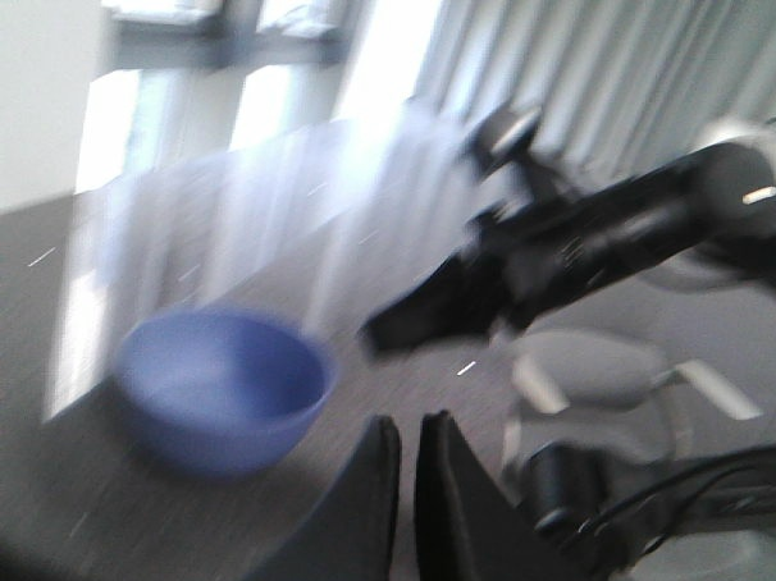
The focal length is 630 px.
How far is the fingertip position from the lighter blue bowl at [226, 387], in centimetres?
~41.2 cm
